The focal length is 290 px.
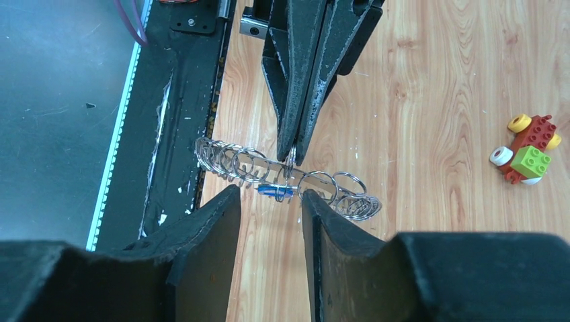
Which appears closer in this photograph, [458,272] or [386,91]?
[458,272]

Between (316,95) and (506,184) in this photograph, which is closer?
(316,95)

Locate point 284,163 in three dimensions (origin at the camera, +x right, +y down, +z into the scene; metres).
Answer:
(0.002, 0.002, 0.166)

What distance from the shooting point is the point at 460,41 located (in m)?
0.471

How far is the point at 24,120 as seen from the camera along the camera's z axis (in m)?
0.405

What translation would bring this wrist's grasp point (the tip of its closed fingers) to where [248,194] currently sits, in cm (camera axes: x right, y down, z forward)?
(-4.1, 3.1, 25.1)

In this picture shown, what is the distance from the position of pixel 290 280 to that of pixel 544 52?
549mm

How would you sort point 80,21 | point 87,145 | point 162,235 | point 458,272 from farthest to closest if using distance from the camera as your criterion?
point 80,21 → point 87,145 → point 162,235 → point 458,272

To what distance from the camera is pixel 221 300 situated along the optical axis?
10.4 cm

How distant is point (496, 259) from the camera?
32mm

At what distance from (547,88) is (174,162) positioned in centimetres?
59.3

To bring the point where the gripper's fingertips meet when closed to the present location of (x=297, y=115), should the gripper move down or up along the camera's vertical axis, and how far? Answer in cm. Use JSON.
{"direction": "up", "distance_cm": 4.0}

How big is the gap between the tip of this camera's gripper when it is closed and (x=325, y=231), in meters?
0.066

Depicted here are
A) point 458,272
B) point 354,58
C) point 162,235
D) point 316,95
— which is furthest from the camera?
point 354,58

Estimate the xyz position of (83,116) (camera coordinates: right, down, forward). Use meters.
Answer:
(-0.285, -0.062, 0.411)

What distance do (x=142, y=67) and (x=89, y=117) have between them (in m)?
0.106

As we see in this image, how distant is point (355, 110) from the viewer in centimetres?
43.5

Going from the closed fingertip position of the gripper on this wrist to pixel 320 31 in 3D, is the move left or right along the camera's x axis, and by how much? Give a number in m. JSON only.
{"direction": "right", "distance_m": 0.024}

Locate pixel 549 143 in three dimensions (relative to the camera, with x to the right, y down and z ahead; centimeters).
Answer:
(38.7, -2.2, 41.3)

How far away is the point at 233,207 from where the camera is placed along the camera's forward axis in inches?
5.14

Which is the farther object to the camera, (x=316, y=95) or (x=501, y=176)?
(x=501, y=176)

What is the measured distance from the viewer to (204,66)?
43.9cm

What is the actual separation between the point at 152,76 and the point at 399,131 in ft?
1.241

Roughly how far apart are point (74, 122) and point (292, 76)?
0.406 m

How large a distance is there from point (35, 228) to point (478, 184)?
619 millimetres

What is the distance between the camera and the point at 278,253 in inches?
15.17

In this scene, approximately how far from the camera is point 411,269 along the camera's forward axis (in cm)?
3.2
